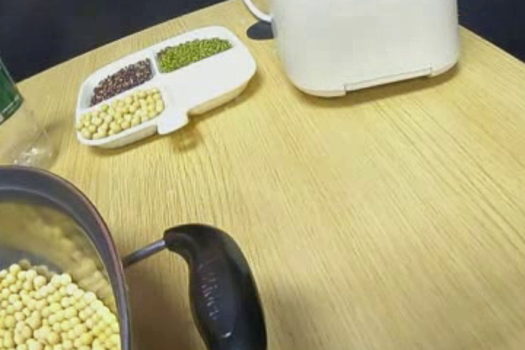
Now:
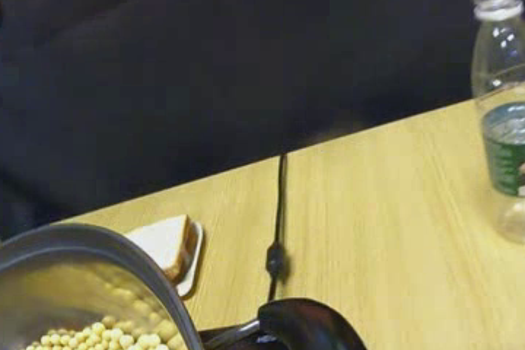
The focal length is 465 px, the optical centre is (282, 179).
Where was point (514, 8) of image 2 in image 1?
out of view
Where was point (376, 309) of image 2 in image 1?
out of view
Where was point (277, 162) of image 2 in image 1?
out of view
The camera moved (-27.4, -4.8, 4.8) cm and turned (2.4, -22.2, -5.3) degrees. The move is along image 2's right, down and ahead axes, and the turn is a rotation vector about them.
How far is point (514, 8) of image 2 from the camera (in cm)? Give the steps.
Same point in image 1: out of view, so can't triangulate
Depth by eye ≈ 23.9 cm
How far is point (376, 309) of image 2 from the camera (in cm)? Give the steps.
Same point in image 1: out of view, so can't triangulate
Depth by eye ≈ 34.8 cm
